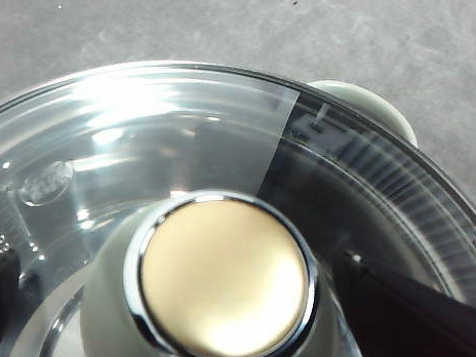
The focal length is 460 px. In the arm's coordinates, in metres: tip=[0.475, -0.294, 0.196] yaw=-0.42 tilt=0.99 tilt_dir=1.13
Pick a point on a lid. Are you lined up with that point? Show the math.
Lid: at (33, 182)
Going straight down, the gripper lands at: (176, 262)
Error right in the picture ≈ -0.061 m
Error up in the picture ≈ 0.059 m
Picture right, in the arm's axes = (cos(yaw), sin(yaw)) = (cos(-0.42), sin(-0.42)) = (0.913, -0.408)
Picture up, in the arm's axes = (-sin(yaw), cos(yaw)) = (0.408, 0.913)
Move = error right * picture right + error up * picture up = -0.061 * (0.913, -0.408) + 0.059 * (0.408, 0.913) = (-0.032, 0.079) m
Target = tip + move = (0.475, -0.294) + (-0.032, 0.079) = (0.443, -0.215) m
Length of the move = sqrt((-0.032)^2 + 0.079^2) = 0.085 m
Lined up (within 0.02 m)? 0.085 >= 0.02, so no
